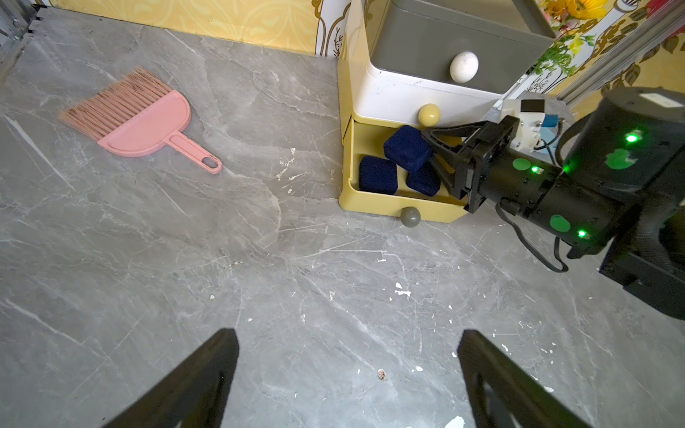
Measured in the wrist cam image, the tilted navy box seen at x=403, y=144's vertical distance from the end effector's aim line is 0.7cm up.
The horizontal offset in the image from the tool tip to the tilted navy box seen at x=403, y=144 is 8.7cm to the right.
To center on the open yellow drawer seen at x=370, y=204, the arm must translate right.
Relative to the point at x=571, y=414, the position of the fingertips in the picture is higher.
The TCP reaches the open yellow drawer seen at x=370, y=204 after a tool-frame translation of 3.8cm to the right, 6.3cm down and 24.6cm forward.
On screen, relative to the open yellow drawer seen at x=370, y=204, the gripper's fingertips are lower.
